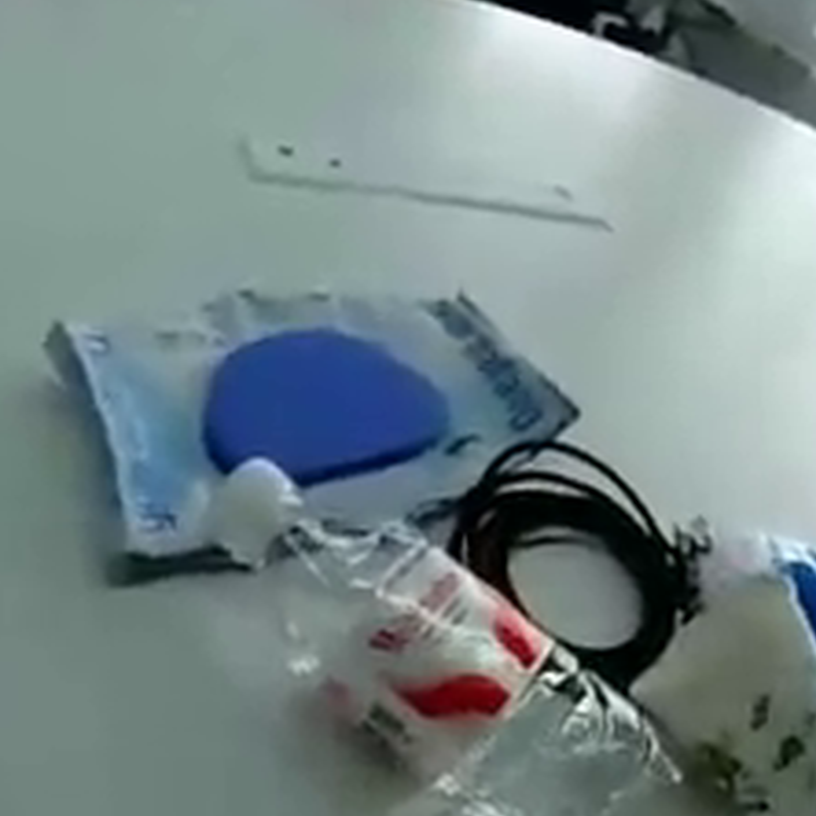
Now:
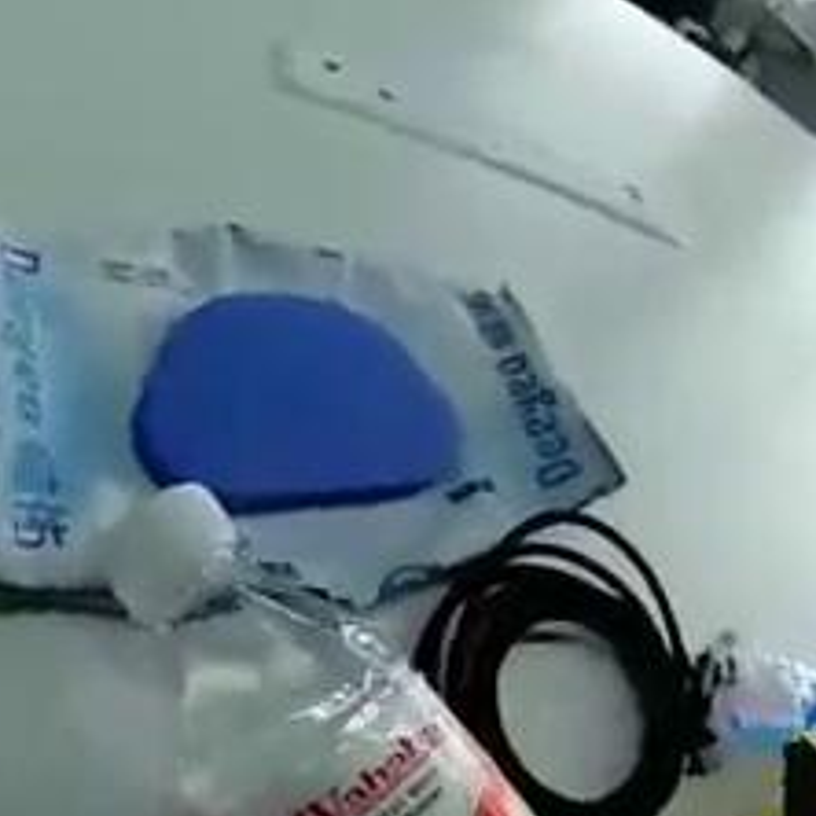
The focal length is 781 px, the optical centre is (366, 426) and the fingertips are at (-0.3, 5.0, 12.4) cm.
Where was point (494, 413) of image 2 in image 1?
[469, 386]
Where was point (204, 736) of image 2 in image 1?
[304, 634]
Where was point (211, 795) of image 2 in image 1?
[315, 671]
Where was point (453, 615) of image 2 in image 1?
[463, 540]
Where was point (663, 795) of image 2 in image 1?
[665, 638]
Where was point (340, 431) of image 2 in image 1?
[352, 420]
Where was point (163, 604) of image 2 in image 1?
[261, 548]
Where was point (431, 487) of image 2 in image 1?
[431, 446]
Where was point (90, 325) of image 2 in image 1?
[157, 379]
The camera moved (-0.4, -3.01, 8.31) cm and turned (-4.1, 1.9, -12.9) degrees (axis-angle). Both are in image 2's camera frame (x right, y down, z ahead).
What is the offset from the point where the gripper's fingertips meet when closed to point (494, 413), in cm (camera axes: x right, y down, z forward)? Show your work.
In image 1: (469, 386)
Lens distortion: small
Without the rotation = (469, 386) rotated by (4.1, -1.9, 12.9) degrees = (456, 352)
Parallax in y = 352 − 413 = -61 px
Pixels from centre = 352 − 426 = -74 px
Depth = (focal length × move down − pixels from centre × move ahead) ÷ parallax = (781 × (-3.01) − (-74) × 8.31) ÷ (-61) = (-2350.81 − (-614.94)) ÷ (-61) = -1735.87 ÷ (-61) = 28.5 cm
Right of the camera = (x − centre x) × depth ÷ focal length = (494 − 366) × 28.5 ÷ 781 = 4.7 cm
Down from the camera = (y − centre y) × depth ÷ focal length = (413 − 426) × 28.5 ÷ 781 = -0.5 cm
From the fingertips = (right, down, depth) − fingertips = (4.7, -0.5, 28.5) − (-0.3, 5.0, 12.4) = (5.0, -5.5, 16.1) cm
Between the fingers? no
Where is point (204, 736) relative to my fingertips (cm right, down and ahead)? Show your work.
In image 1: (304, 634)
Lens distortion: too large to triangulate
Depth ≈ 17.1 cm
Right of the camera ≈ -3.8 cm
Down from the camera ≈ 7.3 cm
From the fingertips = (right, down, depth) − fingertips = (-3.8, 7.3, 17.1) − (-0.3, 5.0, 12.4) = (-3.5, 2.3, 4.7) cm
Between the fingers? no
